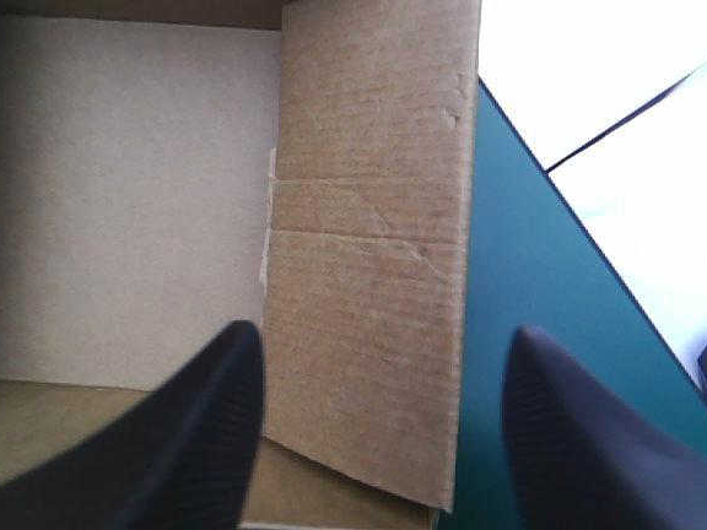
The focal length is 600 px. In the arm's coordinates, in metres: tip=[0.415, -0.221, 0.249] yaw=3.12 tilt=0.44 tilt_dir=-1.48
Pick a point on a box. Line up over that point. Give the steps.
Box: at (192, 158)
Going straight down, the gripper lands at: (392, 324)
Gap right in the picture ≈ -0.102 m
Gap up in the picture ≈ 0.067 m
Picture right, in the arm's axes = (cos(yaw), sin(yaw)) = (cos(3.12), sin(3.12)) = (-1.000, 0.022)
Picture up, in the arm's axes = (-sin(yaw), cos(yaw)) = (-0.022, -1.000)
Move = gap right · picture right + gap up · picture up = -0.102 · (-1.000, 0.022) + 0.067 · (-0.022, -1.000) = (0.101, -0.069) m
Target = tip + move = (0.415, -0.221) + (0.101, -0.069) = (0.516, -0.290) m
Length of the move = √(0.101² + (-0.069)²) = 0.122 m
Lined up to begin with (within 0.02 m)? 0.122 ≥ 0.02, so no
